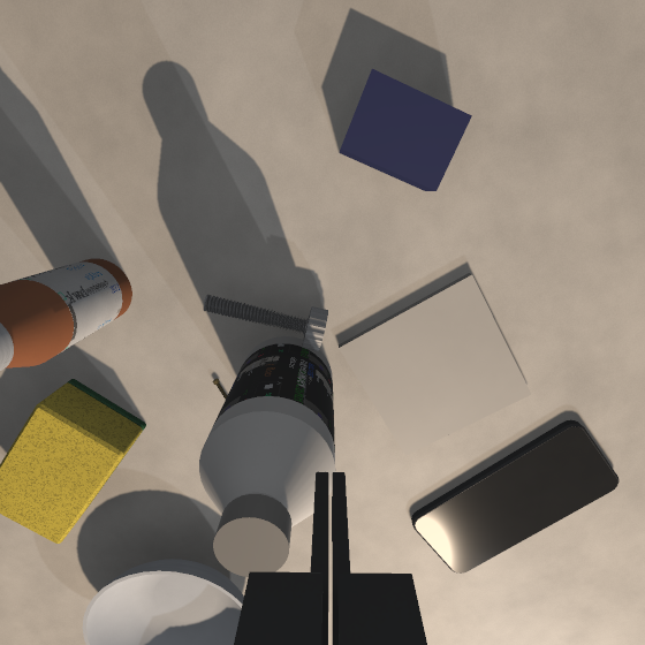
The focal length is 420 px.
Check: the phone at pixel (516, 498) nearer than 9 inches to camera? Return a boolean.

false

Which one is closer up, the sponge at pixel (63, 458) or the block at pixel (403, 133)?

Pretty sure it's the block.

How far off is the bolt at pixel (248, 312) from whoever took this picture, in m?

Close to 0.277 meters.

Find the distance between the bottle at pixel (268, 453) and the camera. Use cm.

Its depth is about 18.6 centimeters.

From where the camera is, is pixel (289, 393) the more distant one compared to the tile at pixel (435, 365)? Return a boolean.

false

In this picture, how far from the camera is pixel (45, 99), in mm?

Its depth is about 255 millimeters.

